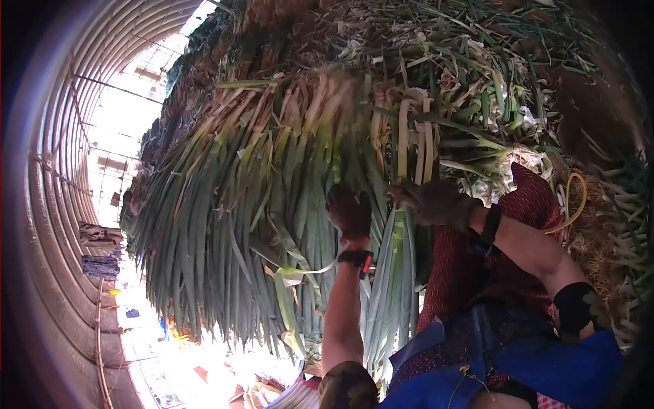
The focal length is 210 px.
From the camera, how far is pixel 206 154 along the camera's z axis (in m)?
0.586

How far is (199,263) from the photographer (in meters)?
0.493

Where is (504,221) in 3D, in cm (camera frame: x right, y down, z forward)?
(25.8, 1.8, 26.1)

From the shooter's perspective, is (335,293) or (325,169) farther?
(325,169)

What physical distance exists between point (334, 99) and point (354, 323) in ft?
2.029

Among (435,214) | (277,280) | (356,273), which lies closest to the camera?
(435,214)

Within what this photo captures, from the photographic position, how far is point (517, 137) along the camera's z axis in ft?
2.014

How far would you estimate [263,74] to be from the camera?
59.03 inches

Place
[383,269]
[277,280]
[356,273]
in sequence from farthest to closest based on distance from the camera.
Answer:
[383,269], [277,280], [356,273]

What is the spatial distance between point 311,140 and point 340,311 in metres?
0.468

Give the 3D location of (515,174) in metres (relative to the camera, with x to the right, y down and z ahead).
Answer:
(0.415, -0.086, 0.370)

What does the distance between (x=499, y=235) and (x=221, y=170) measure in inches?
28.21

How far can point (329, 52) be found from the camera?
1.221 meters

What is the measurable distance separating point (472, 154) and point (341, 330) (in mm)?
750

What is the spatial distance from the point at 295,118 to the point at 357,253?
0.434m

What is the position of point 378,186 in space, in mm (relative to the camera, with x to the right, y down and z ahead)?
(101, -64, 573)

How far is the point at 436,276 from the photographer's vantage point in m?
0.419

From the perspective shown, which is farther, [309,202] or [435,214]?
[309,202]

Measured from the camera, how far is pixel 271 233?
0.530 metres

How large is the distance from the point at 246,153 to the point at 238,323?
530 mm

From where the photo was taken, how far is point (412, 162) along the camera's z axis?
1.836ft

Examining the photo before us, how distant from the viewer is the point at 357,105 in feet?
2.094

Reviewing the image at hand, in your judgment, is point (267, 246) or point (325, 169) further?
point (325, 169)
